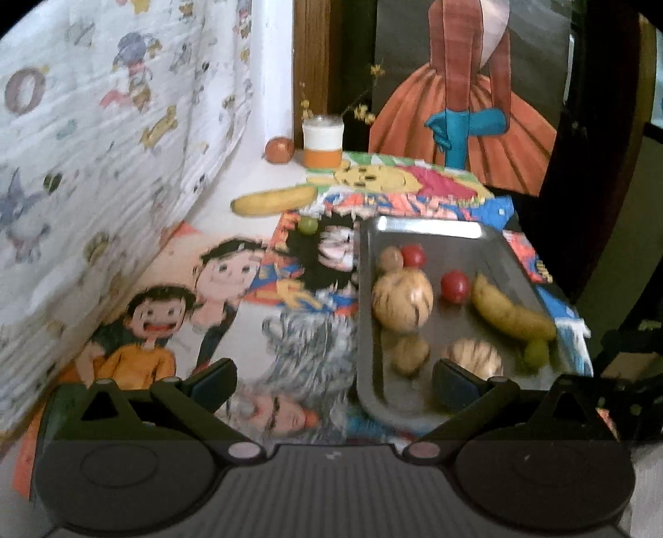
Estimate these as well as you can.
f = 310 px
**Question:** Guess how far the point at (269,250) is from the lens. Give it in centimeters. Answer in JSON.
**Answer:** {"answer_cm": 36.7}

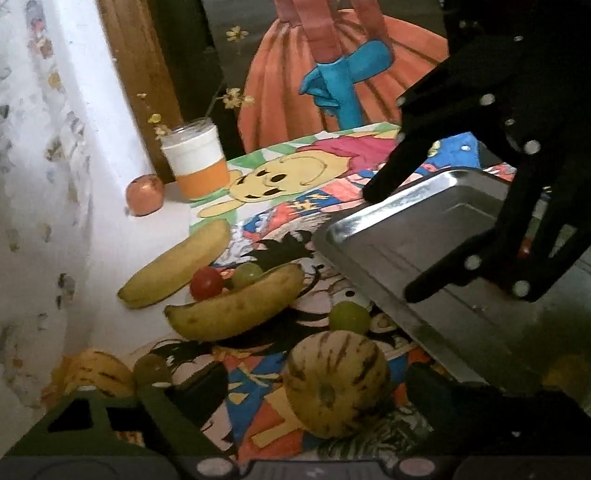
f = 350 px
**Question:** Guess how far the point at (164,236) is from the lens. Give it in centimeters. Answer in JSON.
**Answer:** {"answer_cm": 42.8}

